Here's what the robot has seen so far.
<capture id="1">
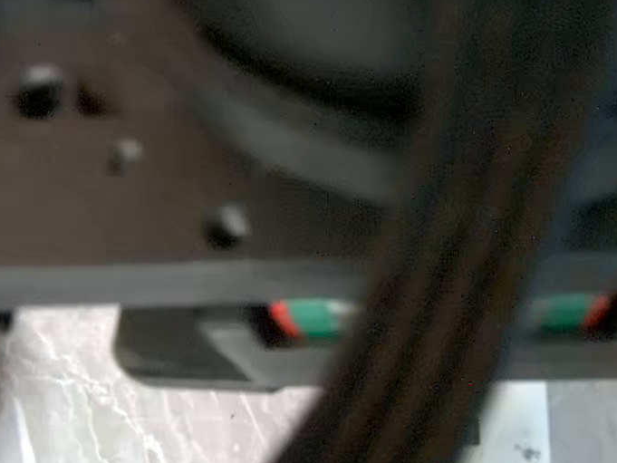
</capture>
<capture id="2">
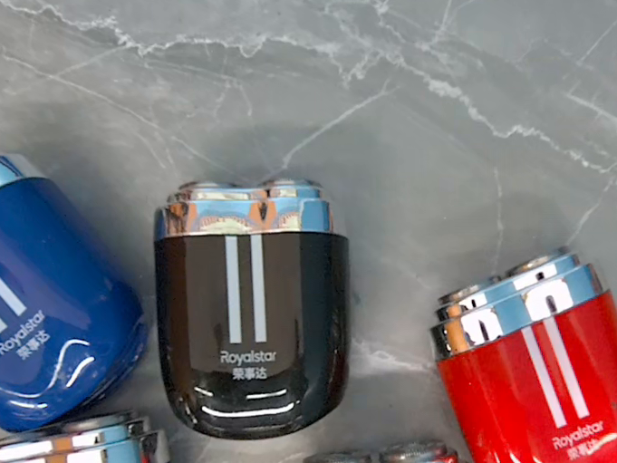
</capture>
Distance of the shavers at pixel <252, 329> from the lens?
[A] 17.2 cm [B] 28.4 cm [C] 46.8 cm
A
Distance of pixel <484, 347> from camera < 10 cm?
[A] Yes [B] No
B
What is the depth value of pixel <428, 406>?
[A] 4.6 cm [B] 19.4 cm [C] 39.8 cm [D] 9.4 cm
B
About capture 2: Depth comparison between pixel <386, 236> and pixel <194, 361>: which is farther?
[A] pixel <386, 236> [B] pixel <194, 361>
A
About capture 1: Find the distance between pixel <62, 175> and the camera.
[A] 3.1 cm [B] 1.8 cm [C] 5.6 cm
C
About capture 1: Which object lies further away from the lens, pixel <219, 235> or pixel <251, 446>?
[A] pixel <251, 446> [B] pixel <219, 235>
A
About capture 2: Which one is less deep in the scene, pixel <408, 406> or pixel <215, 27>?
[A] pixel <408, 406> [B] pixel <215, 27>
A
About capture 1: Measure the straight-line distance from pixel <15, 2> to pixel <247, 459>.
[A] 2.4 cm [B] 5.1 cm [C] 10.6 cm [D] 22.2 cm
C
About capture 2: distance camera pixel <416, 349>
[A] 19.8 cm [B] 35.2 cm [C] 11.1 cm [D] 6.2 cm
A
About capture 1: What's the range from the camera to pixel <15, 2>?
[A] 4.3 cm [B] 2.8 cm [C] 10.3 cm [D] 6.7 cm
D
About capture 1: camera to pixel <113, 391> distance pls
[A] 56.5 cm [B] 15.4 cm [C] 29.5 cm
B
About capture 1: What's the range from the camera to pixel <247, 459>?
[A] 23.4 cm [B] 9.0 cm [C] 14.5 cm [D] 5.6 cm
C
